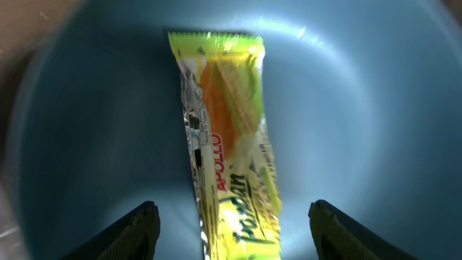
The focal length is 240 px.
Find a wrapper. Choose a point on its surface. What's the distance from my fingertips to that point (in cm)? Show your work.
Where the fingertips would meet: at (230, 213), depth ≈ 9.5 cm
Wrapper: at (219, 58), depth ≈ 11.9 cm
Ahead = object depth − fingertip depth = 11.9 − 9.5 = 2.4 cm
Right of the fingertips ≈ -0.6 cm
Down from the fingertips ≈ -7.0 cm
Total distance = √(ahead² + right² + down²) = √(2.4² + (-0.6)² + (-7.0)²) = 7.4 cm
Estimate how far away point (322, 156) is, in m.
0.15
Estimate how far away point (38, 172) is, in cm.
8.8
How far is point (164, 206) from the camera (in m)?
0.13
